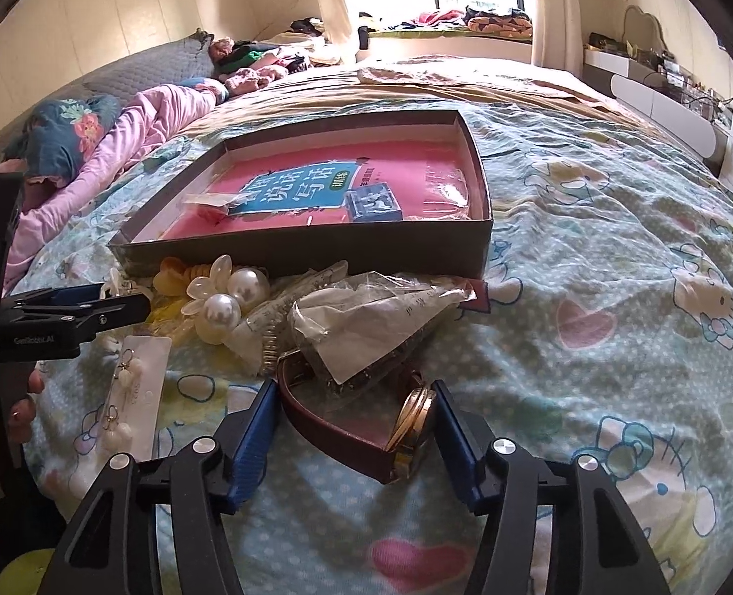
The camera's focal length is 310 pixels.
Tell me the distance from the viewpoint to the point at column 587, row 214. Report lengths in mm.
approx. 180 mm
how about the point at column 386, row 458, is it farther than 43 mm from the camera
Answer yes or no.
yes
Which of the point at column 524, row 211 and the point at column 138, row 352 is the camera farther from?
the point at column 524, row 211
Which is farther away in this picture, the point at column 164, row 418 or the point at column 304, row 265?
the point at column 304, row 265
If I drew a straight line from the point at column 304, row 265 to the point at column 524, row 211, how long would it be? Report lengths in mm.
approx. 154 mm
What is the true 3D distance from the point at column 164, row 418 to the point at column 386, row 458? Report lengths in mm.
approx. 109 mm
